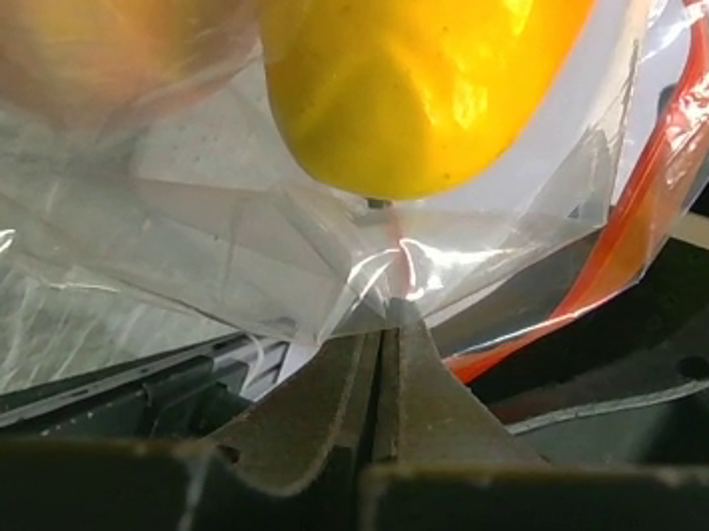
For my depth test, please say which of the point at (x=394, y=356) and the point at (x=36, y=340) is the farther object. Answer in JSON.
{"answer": "point at (x=36, y=340)"}

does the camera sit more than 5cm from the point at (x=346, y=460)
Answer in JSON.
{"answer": true}

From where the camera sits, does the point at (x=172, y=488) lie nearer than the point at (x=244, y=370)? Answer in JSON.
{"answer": true}

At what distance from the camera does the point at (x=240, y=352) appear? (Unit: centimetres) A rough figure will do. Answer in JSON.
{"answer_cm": 63}

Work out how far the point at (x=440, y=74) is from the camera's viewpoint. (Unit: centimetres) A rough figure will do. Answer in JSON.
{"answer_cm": 10}

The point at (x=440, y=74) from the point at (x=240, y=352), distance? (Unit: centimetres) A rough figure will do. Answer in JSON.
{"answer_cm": 55}

